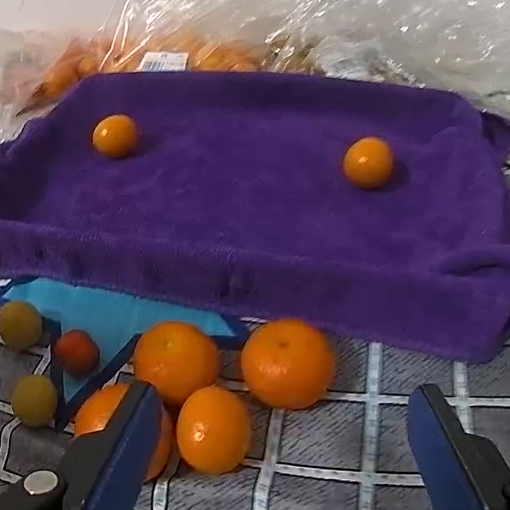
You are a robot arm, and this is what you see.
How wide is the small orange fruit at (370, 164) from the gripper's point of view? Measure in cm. 3.4 cm, roughly.
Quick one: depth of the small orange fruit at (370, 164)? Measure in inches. Close to 11.3 in.
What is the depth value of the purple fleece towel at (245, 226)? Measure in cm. The purple fleece towel at (245, 226) sits about 28.3 cm away.
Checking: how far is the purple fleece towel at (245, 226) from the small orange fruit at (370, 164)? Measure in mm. They're about 88 mm apart.
